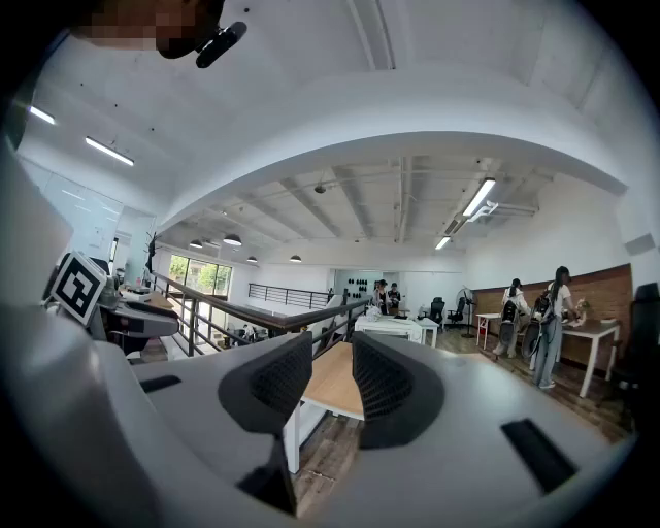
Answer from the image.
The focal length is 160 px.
Estimate how far from the lens the toaster oven at (389, 329) is.
Answer: 0.91m, roughly.
Estimate how far from the lens pixel (282, 259) is.
Answer: 7.63m, roughly.
Estimate how far from the lens pixel (309, 224) is.
Answer: 6.41m, roughly.
Estimate how far from the lens pixel (325, 300) is.
Answer: 6.73m, roughly.
Estimate how far from the lens pixel (423, 164) is.
Answer: 2.48m, roughly.
Estimate how far from the lens pixel (326, 270) is.
Answer: 6.89m, roughly.
Is pixel (448, 201) less than 2m out from the lens? Yes or no?
Answer: No.
